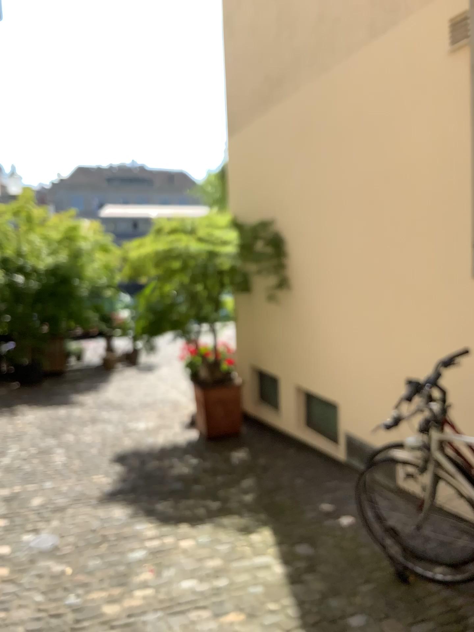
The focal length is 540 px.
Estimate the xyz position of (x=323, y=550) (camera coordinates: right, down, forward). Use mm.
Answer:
(475, 1314, 2994)

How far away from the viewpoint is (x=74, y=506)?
381 centimetres

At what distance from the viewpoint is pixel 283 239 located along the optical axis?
16.1 ft

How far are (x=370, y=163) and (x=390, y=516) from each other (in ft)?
7.43

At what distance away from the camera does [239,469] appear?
14.7ft

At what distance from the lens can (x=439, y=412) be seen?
232 cm

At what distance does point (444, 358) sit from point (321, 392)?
156cm

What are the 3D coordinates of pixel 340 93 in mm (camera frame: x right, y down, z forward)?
(745, -1599, 3910)

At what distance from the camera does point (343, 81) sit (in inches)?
152

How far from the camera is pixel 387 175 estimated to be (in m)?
3.47

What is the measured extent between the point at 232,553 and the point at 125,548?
24.5 inches

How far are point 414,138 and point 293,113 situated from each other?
1.65 metres

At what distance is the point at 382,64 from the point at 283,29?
1579 millimetres

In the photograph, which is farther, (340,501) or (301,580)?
(340,501)

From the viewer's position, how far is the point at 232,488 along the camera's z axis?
158 inches

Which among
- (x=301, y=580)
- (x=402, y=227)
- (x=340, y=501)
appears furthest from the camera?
(x=340, y=501)

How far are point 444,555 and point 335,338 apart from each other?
2.01m

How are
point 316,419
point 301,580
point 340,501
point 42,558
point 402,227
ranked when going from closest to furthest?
point 301,580 → point 42,558 → point 402,227 → point 340,501 → point 316,419

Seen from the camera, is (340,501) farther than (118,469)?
No

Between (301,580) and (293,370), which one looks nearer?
(301,580)

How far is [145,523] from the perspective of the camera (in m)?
3.45

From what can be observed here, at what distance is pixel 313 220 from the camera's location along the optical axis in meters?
4.41

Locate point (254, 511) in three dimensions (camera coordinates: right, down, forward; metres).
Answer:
(0.11, 1.31, 3.59)
